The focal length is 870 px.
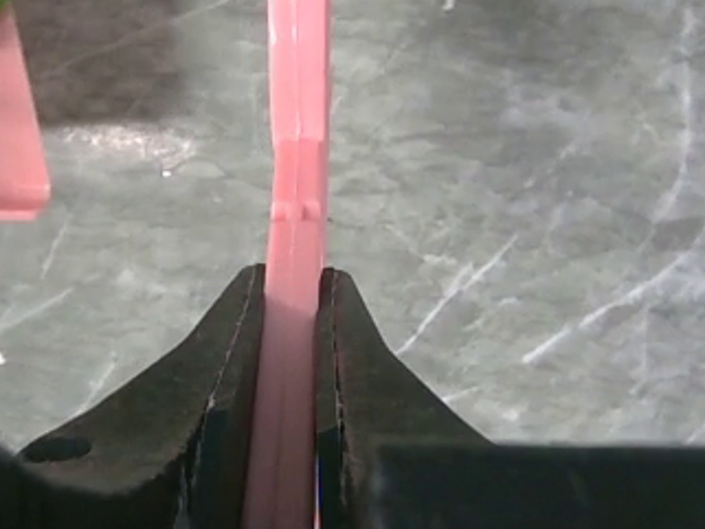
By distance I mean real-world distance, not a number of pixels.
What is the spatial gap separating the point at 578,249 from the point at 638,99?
0.215 ft

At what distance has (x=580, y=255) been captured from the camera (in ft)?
1.190

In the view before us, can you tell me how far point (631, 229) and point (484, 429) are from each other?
11.1 cm

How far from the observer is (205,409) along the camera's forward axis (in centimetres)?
8.5

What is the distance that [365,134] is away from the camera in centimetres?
35.3

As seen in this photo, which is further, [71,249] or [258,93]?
[71,249]

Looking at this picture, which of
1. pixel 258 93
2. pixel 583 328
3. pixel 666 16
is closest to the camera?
pixel 666 16

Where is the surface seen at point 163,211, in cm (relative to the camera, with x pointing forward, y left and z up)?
(37.3, 8.2, 2.3)

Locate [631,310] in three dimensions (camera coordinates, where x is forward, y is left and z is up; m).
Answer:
(0.369, -0.117, -0.019)

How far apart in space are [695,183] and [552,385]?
0.105 meters

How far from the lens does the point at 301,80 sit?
0.467 ft

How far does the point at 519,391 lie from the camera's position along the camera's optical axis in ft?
1.272

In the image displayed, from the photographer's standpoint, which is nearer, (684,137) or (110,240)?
(684,137)

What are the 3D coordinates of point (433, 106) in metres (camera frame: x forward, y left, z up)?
(0.346, -0.033, 0.064)

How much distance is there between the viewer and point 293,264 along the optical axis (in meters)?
0.130

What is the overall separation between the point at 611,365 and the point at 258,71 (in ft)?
0.641

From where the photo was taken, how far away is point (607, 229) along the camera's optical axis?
0.358 m

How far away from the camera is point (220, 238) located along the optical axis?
375mm

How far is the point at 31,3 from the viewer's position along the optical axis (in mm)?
346

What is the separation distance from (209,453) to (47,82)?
0.319 m

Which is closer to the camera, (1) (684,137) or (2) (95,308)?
(1) (684,137)

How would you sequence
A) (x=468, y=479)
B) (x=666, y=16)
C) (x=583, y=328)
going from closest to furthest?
(x=468, y=479) < (x=666, y=16) < (x=583, y=328)
